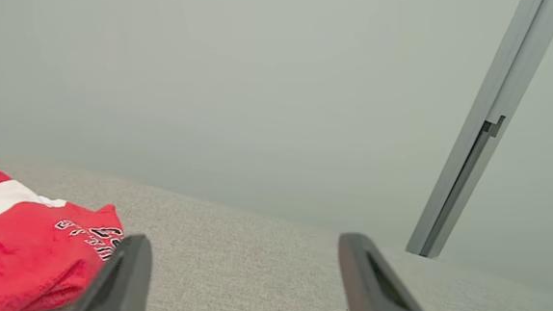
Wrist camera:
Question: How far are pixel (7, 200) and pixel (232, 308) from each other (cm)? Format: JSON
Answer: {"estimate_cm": 18.1}

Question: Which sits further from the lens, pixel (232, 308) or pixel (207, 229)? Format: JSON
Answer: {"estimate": "pixel (207, 229)"}

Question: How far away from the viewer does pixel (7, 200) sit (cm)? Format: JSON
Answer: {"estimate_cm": 33.4}

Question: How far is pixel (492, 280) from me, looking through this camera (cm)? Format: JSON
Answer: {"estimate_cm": 51.4}

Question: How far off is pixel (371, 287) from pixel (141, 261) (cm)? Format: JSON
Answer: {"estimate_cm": 4.6}

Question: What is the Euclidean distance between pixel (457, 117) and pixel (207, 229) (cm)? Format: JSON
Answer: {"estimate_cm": 48.9}

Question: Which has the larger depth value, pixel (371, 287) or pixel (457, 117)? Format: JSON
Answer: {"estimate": "pixel (457, 117)"}

